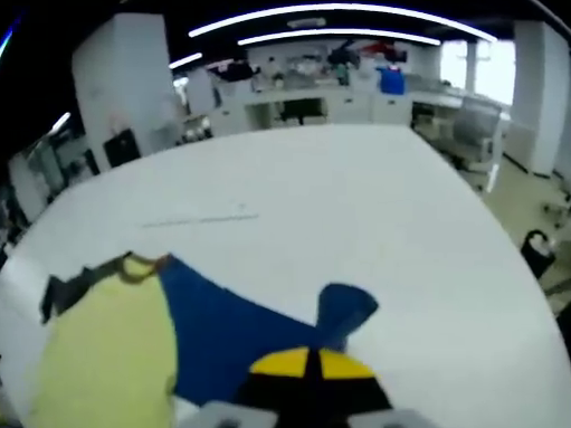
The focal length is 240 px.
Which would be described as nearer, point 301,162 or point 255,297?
point 255,297

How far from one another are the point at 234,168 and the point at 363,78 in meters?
1.978

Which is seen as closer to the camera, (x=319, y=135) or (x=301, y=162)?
(x=301, y=162)

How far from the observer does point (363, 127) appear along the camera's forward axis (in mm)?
822

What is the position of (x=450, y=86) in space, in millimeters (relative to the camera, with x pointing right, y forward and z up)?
(3471, 3647, 2973)

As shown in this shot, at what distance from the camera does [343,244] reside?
32.4 cm

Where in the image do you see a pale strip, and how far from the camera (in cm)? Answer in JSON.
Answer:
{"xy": [200, 219], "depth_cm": 44.2}

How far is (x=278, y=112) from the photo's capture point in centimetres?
304.2

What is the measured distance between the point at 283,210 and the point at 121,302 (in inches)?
12.64

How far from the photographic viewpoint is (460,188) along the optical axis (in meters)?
0.407

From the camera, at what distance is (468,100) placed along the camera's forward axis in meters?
1.603

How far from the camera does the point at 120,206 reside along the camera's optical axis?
613 mm

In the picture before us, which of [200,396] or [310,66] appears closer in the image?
[200,396]

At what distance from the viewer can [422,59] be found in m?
4.326

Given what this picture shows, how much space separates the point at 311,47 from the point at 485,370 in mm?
6902

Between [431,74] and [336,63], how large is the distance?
2462 millimetres

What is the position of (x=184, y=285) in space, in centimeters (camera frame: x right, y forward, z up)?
(-14.4, 30.0, -9.7)

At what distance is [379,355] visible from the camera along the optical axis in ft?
0.602
